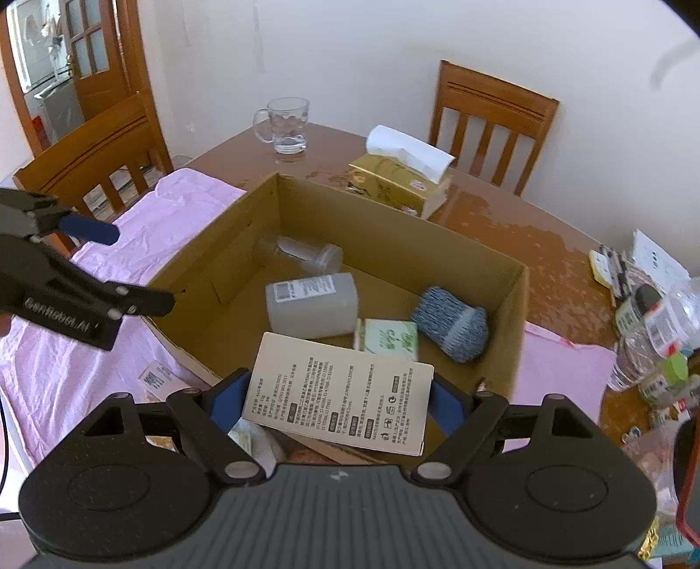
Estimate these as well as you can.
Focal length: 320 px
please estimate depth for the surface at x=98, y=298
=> 13.2 cm
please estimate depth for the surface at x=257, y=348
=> 32.7 cm
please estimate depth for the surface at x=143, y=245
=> 40.8 cm
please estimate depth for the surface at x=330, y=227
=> 35.9 cm
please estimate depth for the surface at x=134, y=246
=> 40.7 cm
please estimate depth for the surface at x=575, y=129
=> 70.2 cm
